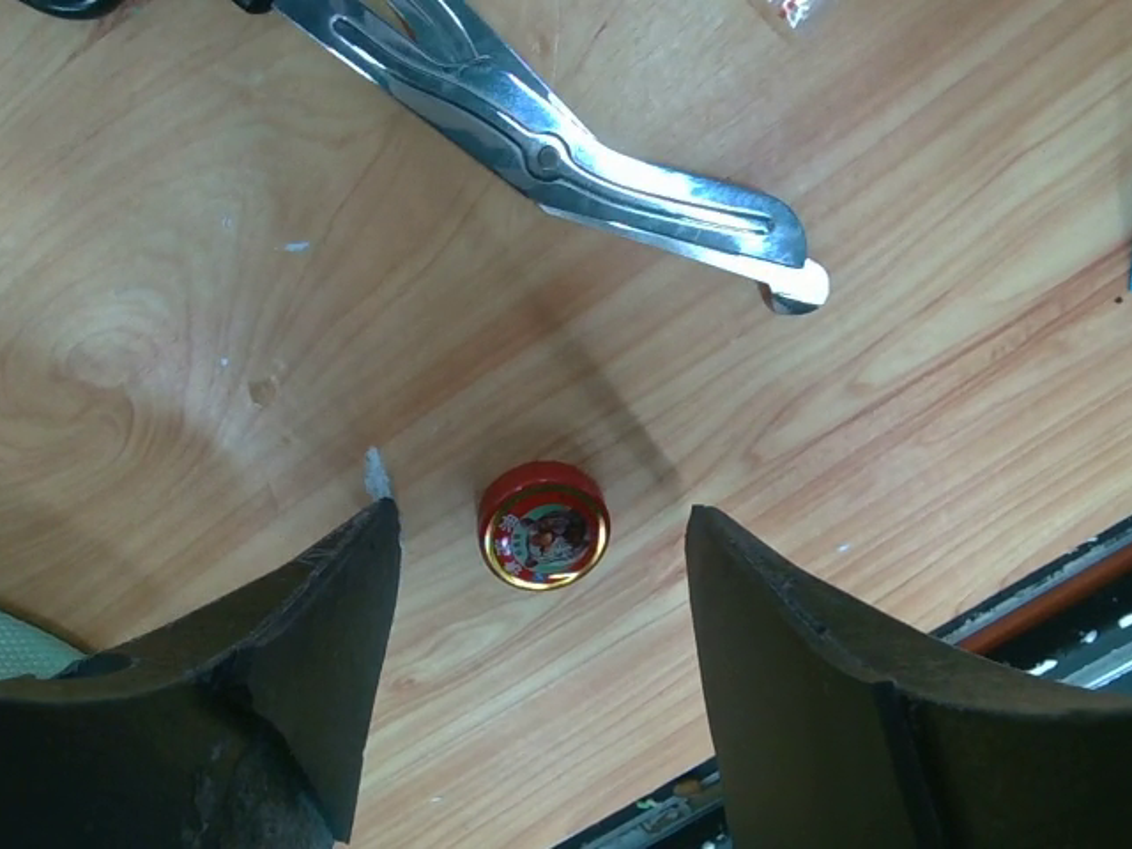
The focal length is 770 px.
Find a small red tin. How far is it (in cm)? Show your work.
Position in the image: (543, 527)
Endpoints: (478, 525), (609, 525)
Span in pixels = 609 - 478 = 131 px
Actual span: about 2.5 cm
Depth = focal length * actual span / span in pixels = 770 * 2.5 / 131 = 14.7 cm
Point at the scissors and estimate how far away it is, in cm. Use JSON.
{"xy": [565, 149], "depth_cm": 11.9}
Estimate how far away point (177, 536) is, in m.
0.148
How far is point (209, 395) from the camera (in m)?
0.135
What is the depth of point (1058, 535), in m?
0.176
